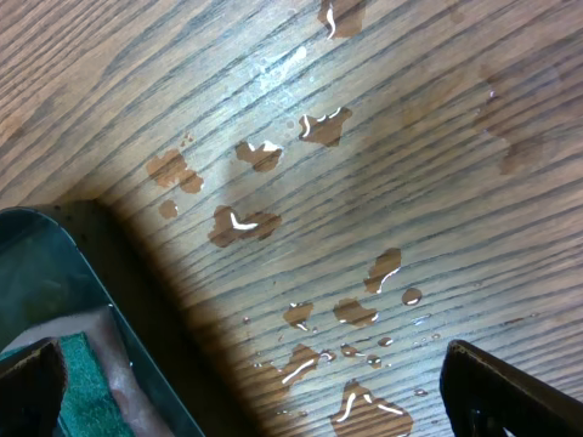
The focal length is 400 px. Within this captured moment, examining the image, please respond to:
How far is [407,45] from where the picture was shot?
15.5cm

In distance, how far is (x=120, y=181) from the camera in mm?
181

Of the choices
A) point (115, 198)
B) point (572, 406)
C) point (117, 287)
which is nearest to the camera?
point (572, 406)

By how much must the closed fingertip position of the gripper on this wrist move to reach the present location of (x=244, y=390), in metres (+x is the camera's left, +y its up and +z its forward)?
(0.015, -0.056, 0.112)

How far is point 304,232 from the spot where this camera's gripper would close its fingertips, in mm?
91

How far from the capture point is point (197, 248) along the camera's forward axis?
0.186 m

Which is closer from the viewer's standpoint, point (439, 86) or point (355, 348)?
point (439, 86)

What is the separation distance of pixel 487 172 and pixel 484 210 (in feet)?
0.051

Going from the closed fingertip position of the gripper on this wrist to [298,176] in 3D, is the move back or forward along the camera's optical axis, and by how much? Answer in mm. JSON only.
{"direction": "forward", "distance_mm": 78}

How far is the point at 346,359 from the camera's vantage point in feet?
0.640

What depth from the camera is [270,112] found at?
166 mm

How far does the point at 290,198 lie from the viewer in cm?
17.5

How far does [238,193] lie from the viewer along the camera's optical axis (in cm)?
17.7

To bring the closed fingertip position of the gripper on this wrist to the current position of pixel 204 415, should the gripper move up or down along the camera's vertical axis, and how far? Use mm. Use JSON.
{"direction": "down", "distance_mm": 53}

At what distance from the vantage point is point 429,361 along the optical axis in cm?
19.1

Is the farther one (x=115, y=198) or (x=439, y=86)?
(x=115, y=198)

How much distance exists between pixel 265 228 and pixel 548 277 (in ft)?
0.395

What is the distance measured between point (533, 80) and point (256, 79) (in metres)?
0.105

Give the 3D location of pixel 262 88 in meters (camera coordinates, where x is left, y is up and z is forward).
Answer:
(0.012, 0.054, 0.163)

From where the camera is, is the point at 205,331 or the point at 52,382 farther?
the point at 205,331

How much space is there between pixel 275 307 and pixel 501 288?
9.9 centimetres

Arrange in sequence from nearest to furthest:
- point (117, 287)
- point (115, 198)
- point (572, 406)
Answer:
1. point (572, 406)
2. point (117, 287)
3. point (115, 198)

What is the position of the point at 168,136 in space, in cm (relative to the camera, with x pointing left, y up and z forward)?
(5.6, 3.7, 17.3)

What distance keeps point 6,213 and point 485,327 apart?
20.7 centimetres

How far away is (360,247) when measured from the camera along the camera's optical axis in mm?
179

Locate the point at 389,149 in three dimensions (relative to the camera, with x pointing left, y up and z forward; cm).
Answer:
(-4.0, 2.8, 16.6)
